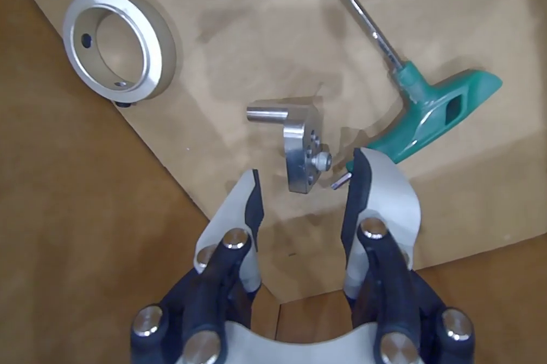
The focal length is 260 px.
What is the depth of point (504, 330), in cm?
14.3
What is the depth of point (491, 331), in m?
0.146
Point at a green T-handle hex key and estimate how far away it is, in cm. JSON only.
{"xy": [438, 106], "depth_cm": 11.5}
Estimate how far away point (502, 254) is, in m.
0.176
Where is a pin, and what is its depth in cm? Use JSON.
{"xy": [301, 144], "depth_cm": 11.8}
